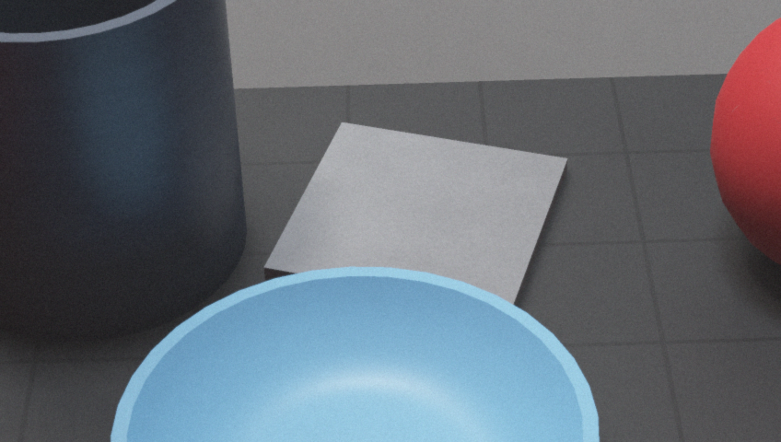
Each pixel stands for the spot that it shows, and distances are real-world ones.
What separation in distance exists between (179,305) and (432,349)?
6.0 cm

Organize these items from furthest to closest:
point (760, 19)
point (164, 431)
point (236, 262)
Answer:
1. point (760, 19)
2. point (236, 262)
3. point (164, 431)

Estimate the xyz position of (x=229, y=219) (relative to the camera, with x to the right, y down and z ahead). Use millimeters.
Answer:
(-36, 0, 416)

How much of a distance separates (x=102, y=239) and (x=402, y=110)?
0.352 feet

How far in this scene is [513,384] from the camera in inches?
14.90

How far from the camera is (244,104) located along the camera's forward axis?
475 millimetres

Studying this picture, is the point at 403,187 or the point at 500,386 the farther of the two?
the point at 403,187

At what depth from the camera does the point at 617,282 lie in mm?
419

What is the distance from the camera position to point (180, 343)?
378mm

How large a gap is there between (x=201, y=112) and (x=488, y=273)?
2.95 inches

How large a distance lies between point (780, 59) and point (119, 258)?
0.145 metres

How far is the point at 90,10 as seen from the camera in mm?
432

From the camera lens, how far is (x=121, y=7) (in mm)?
431

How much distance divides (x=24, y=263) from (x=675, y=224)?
149 millimetres

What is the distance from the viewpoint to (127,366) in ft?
1.318

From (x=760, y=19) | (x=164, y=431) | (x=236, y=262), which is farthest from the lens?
(x=760, y=19)

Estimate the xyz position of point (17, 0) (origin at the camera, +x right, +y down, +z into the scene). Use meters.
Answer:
(-0.085, -0.050, 0.426)

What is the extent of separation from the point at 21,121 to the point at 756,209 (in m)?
0.153

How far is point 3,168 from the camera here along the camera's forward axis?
379 mm

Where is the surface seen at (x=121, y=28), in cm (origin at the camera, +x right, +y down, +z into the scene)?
(-5.2, -3.7, 36.2)

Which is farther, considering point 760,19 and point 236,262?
point 760,19

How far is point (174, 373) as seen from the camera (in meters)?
0.376
